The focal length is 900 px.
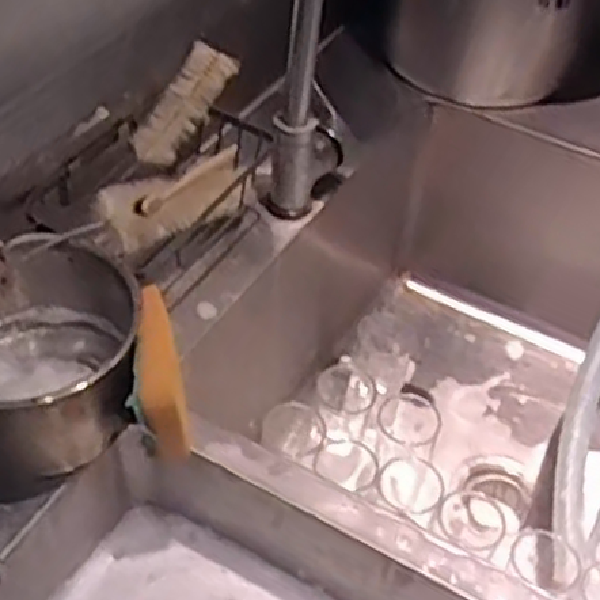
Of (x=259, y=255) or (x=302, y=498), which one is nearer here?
(x=302, y=498)

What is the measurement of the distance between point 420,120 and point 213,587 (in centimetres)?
60.2

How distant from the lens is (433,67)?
124.0cm

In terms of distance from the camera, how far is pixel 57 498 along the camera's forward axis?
0.650 meters

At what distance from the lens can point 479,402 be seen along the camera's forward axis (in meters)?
1.101

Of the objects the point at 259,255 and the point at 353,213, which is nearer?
the point at 259,255

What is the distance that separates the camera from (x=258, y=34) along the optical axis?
3.002ft

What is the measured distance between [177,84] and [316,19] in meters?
0.151

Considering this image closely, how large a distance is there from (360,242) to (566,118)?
1.214 ft

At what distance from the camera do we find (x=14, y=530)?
61.7cm

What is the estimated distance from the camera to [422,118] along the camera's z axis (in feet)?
3.512

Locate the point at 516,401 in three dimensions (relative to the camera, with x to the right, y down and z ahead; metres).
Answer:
(0.267, 0.125, 1.112)

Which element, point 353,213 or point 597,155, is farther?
point 353,213

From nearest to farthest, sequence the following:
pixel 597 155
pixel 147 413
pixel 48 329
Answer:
1. pixel 147 413
2. pixel 48 329
3. pixel 597 155

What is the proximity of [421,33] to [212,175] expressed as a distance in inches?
20.45

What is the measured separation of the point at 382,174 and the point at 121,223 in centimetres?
53.4

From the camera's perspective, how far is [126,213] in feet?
2.362

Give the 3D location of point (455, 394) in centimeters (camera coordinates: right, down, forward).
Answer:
(18.9, 11.4, 109.7)

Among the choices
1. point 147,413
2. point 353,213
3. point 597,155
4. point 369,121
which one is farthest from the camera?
point 353,213

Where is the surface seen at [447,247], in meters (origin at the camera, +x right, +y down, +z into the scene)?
(0.206, -0.073, 1.259)

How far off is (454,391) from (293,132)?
439 millimetres

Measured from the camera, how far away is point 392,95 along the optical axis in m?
1.064

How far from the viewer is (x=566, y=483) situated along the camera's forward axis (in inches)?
34.18
